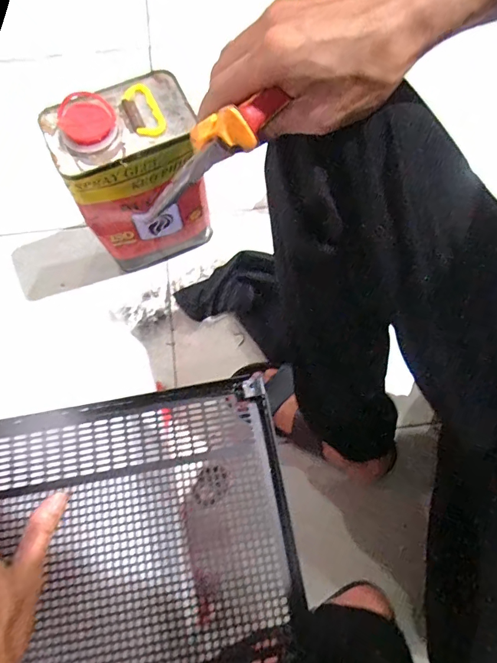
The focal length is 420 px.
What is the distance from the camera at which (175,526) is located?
12.29 inches

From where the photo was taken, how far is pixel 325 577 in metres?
0.557

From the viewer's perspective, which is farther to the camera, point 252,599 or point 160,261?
point 160,261

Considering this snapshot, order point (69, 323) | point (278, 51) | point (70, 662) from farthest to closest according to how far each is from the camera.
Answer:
point (69, 323) > point (70, 662) > point (278, 51)

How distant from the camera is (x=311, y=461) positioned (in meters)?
0.607

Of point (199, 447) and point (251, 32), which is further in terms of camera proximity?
point (199, 447)

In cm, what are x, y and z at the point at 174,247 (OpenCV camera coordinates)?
(-11.9, -13.5, 67.7)

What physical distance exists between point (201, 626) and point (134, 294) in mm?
490

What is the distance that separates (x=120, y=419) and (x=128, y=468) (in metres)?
0.038

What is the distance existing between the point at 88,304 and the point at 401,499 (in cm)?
54.9

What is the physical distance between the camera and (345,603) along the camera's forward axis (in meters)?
0.495

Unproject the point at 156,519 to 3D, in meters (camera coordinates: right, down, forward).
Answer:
(-0.068, 0.140, 0.313)

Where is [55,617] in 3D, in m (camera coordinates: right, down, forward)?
(-0.134, 0.198, 0.291)

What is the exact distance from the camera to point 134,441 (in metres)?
0.329

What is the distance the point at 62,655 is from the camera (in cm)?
28.4

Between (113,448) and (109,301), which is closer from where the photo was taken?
(113,448)

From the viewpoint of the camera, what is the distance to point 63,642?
0.287 m

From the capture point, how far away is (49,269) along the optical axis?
2.218ft

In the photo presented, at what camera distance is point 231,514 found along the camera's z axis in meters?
0.316

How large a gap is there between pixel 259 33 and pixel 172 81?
1.006 feet

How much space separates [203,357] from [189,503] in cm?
34.5

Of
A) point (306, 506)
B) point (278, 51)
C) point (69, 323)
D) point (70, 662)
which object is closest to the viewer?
point (278, 51)

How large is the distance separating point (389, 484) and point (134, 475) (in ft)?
1.334
